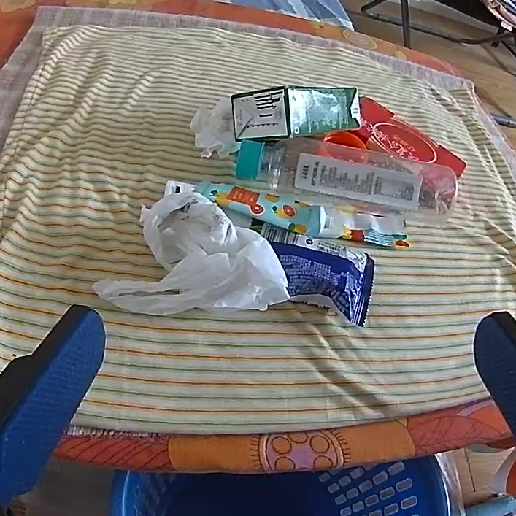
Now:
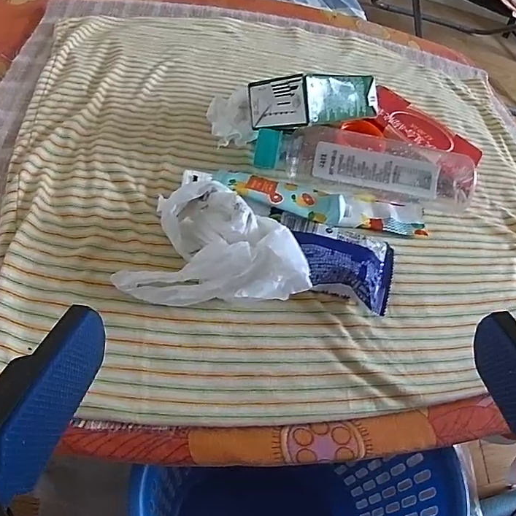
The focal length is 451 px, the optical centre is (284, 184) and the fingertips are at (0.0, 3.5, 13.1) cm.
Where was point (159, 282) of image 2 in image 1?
[141, 292]
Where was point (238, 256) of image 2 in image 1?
[217, 267]
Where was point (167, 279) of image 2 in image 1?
[148, 289]
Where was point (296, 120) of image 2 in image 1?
[278, 132]
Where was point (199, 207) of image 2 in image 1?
[180, 218]
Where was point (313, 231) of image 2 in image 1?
[293, 242]
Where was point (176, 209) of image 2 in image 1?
[157, 219]
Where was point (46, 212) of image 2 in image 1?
[31, 220]
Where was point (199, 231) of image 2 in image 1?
[179, 242]
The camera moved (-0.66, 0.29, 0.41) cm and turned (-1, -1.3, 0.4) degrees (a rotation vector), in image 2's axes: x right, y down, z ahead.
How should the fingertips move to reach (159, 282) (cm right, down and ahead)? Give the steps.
Match in image 1: (141, 292)
Lens distortion: small
Without the rotation = (141, 292) rotated by (1, 1.3, -0.4) degrees = (153, 284)
Shift in x = 153 - 159 = -6 px, too small to triangulate
Depth: about 27.9 cm
Right of the camera: about -8.1 cm
Down from the camera: about 6.4 cm
Offset = (right, down, depth) - fingertips = (-8.1, 6.4, 27.9) - (0.0, 3.5, 13.1) = (-8.1, 2.9, 14.8) cm
Would the fingertips close on that exact spot? no
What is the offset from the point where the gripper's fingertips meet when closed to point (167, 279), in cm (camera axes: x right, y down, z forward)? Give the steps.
Match in image 1: (148, 289)
Lens distortion: small
Without the rotation = (148, 289) rotated by (1, 1.3, -0.4) degrees = (160, 281)
Shift in x = 160 - 167 = -7 px, too small to triangulate
Depth: about 27.5 cm
Right of the camera: about -7.5 cm
Down from the camera: about 6.1 cm
Offset = (right, down, depth) - fingertips = (-7.5, 6.1, 27.5) - (0.0, 3.5, 13.1) = (-7.5, 2.6, 14.4) cm
Would the fingertips close on that exact spot? no
